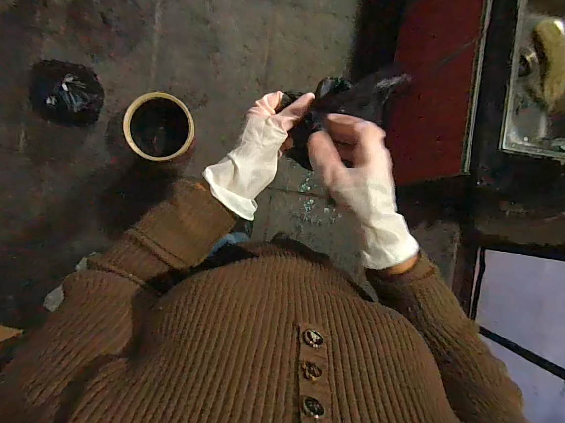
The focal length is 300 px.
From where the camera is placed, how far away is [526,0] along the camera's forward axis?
772 millimetres

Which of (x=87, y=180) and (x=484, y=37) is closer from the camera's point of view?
(x=484, y=37)

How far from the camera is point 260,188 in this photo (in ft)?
1.35

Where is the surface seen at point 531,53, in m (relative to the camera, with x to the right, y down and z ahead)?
(0.816, -0.520, 0.981)

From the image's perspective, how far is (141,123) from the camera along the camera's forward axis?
4.136 ft

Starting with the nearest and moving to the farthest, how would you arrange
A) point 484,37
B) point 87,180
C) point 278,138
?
point 278,138
point 484,37
point 87,180

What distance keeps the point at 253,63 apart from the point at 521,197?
119.8 centimetres

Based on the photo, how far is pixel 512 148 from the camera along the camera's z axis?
0.79 metres

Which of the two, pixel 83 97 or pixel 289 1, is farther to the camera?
pixel 289 1

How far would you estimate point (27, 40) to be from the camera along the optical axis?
126.4 centimetres

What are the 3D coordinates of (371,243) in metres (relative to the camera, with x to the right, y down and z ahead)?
(0.107, 0.038, 0.358)

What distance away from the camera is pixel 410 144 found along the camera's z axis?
1510 mm

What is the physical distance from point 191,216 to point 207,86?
1.29 metres

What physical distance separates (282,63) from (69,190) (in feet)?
3.79

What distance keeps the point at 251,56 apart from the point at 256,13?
25.5 cm

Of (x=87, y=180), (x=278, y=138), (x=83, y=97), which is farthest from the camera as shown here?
(x=87, y=180)

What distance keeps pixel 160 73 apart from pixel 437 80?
1318 millimetres

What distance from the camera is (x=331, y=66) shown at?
4.699 ft

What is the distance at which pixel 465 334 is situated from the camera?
1.144 ft

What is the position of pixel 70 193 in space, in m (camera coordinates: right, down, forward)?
(-0.968, -0.083, 1.370)

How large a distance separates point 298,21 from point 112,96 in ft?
3.12

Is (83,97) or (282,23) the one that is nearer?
(83,97)

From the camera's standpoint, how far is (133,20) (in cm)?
138.3
